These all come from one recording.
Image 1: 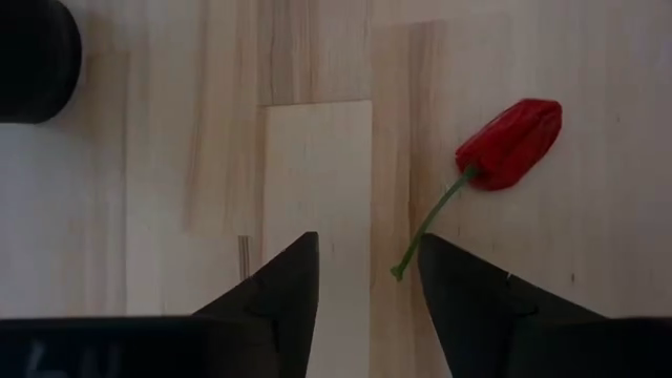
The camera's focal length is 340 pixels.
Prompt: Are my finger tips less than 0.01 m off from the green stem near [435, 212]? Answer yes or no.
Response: No.

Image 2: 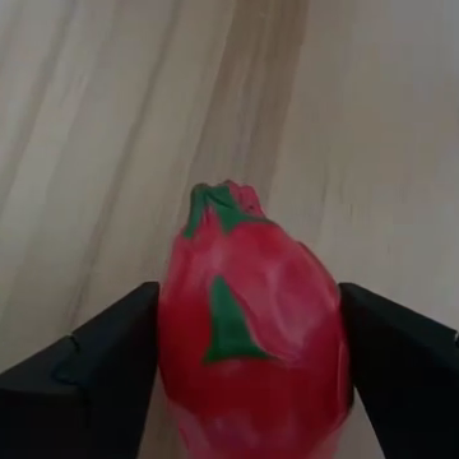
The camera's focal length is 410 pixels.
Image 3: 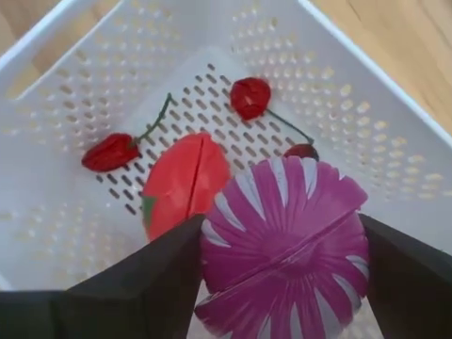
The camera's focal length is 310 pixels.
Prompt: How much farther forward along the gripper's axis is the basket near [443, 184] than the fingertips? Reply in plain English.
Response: The forward distance from the fingertips along the gripper's axis to the basket near [443, 184] is 0.036 m.

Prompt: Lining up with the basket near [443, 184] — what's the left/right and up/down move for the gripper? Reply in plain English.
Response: Lining the jaws up with the basket near [443, 184] requires a translation of 0.079 m right and 0.000 m up.

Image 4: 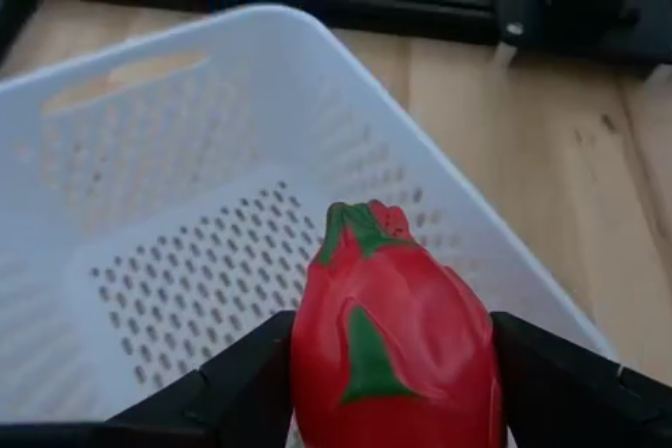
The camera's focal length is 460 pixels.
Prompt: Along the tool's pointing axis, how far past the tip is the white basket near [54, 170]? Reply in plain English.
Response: The fingertips would draw even with the white basket near [54, 170] after a forward move of 0.087 m.

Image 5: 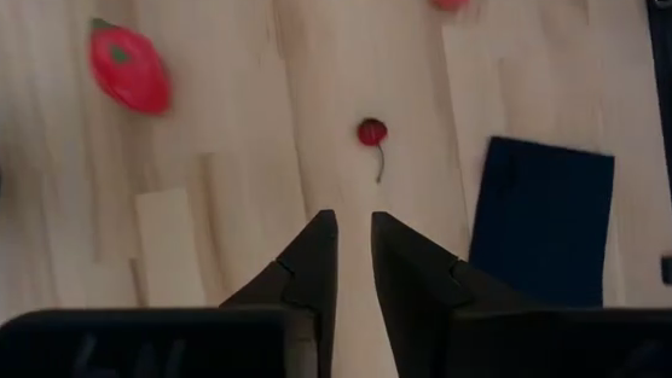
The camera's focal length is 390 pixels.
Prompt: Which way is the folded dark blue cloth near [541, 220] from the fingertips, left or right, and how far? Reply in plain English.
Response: Centering the tool tip on the folded dark blue cloth near [541, 220] calls for a sideways translation of 0.181 m right.

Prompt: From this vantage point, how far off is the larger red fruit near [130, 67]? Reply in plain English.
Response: The camera sees the larger red fruit near [130, 67] at a depth of 0.272 m.

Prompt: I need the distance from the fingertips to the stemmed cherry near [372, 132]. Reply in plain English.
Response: The stemmed cherry near [372, 132] is located 0.213 m from the end effector's fingertips.

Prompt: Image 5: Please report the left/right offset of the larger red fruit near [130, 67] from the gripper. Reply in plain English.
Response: I need to move sideways to line up with the larger red fruit near [130, 67], and the move is 0.143 m left.

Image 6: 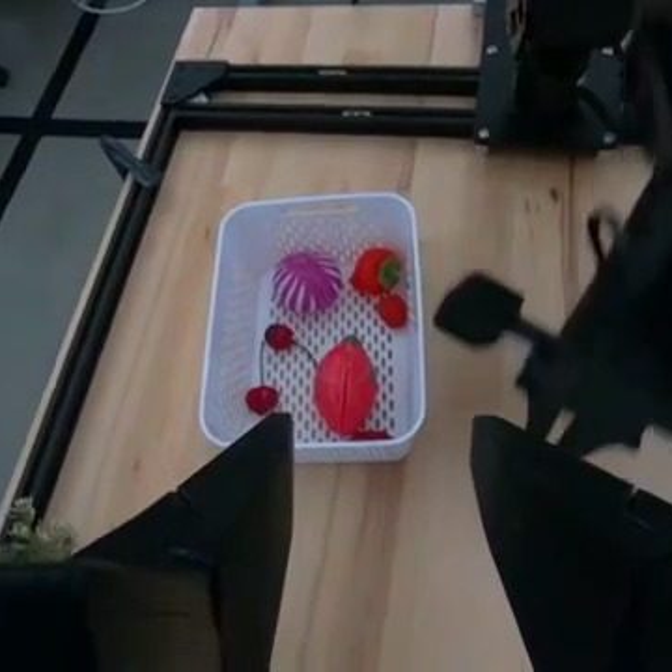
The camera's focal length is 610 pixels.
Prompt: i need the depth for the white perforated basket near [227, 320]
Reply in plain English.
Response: From where the picture was taken, the white perforated basket near [227, 320] is about 0.475 m away.

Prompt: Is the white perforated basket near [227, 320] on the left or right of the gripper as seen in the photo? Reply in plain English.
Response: Relative to my fingers, the white perforated basket near [227, 320] is on my left.

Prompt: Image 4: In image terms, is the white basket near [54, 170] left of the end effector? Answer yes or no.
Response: Yes.

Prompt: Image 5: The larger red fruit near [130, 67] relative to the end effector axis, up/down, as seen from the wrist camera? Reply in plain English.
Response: In the gripper frame, the vertical correction needed to align with the larger red fruit near [130, 67] is 0.027 m up.

